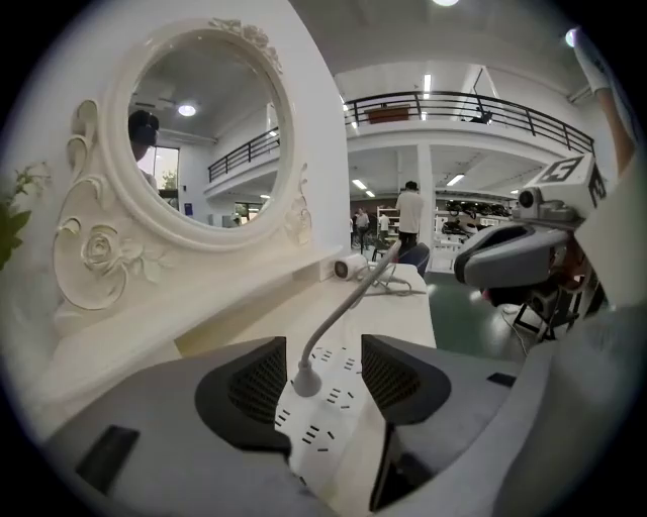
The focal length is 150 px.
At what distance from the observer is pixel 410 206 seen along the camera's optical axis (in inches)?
89.34

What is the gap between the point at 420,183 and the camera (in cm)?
230.3

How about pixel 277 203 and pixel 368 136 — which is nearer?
pixel 277 203

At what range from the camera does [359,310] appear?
1.013 ft

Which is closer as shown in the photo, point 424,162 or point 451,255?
point 424,162

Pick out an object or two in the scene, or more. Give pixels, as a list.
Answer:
- strip [328, 423]
- plug [307, 380]

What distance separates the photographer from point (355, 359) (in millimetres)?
181

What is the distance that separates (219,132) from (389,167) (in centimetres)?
567.8

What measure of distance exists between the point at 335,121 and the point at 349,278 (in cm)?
107.8

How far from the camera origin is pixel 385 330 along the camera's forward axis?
238mm

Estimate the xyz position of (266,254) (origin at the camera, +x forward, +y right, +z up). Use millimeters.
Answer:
(406, -162, 11)

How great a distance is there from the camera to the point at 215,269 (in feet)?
0.90

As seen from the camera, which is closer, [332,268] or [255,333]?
[255,333]

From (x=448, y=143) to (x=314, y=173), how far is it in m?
3.16

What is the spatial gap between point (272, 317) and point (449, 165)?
497.8 centimetres

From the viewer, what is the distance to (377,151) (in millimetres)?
2778

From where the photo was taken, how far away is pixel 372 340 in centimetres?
7.9

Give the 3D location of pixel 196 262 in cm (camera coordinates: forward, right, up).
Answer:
(23.8, -24.2, -0.6)
